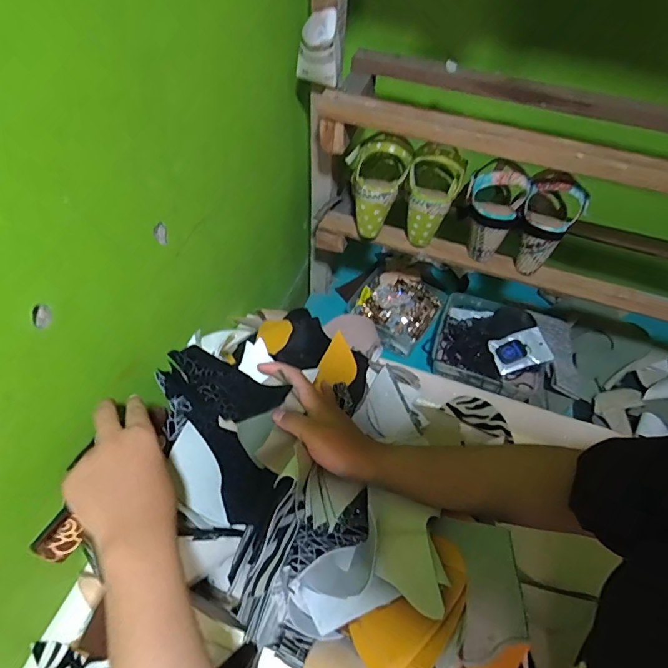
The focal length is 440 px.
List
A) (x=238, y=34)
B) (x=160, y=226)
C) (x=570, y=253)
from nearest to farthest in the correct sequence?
1. (x=160, y=226)
2. (x=238, y=34)
3. (x=570, y=253)

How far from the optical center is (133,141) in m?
0.376

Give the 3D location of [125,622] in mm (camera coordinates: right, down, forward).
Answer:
(-132, 183, 279)

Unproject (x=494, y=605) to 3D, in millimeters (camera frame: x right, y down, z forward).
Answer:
(130, 220, 355)

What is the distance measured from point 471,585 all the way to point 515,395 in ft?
1.532

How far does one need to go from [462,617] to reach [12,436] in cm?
38.8

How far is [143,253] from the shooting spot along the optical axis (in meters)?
0.440

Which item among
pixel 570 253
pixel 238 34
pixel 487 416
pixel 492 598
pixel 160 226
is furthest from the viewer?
pixel 570 253

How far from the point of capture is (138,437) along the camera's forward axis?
351mm

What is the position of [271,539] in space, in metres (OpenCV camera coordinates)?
(-0.053, 0.174, 0.371)

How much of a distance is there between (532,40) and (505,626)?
882 millimetres

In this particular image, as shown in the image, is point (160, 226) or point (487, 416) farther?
point (487, 416)

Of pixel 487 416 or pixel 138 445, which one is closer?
pixel 138 445

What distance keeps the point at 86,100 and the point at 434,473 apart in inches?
16.35

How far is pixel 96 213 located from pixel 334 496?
1.037 feet

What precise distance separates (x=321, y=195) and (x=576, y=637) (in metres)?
0.710

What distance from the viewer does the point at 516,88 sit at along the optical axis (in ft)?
2.066

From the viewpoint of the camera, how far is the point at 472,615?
36.4 cm

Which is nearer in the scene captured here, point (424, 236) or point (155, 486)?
point (155, 486)

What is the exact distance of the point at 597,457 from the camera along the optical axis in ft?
1.253

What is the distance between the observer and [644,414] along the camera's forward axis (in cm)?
77.7

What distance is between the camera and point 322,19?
1.842ft

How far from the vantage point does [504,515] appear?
40.5 centimetres
